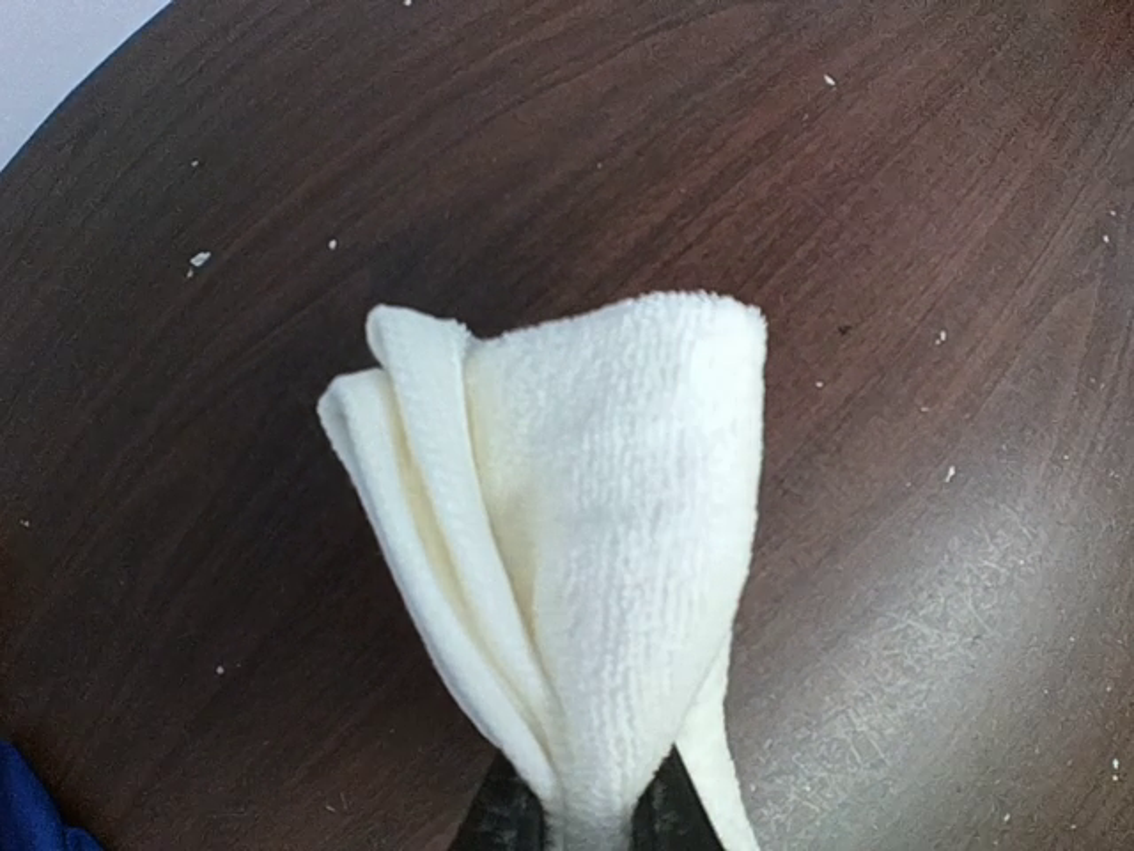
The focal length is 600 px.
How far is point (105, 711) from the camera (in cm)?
15.3
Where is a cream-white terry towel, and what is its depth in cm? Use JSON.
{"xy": [557, 474], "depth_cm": 8.1}
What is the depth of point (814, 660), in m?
0.162
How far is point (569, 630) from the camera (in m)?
0.073
